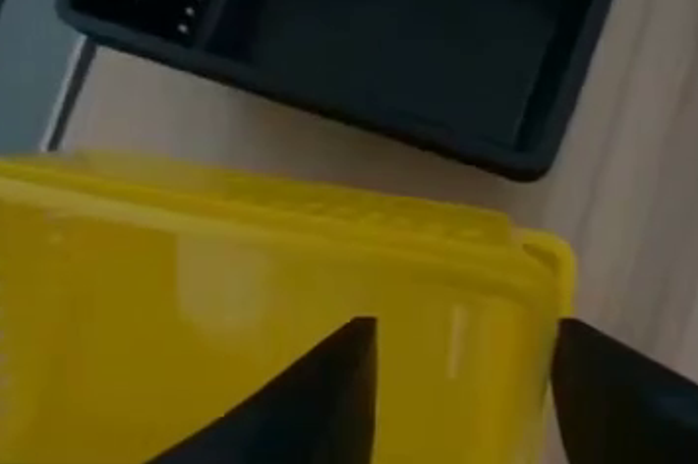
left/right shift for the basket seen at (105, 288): Left by 10 centimeters.
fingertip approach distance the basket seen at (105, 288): 7 centimeters.
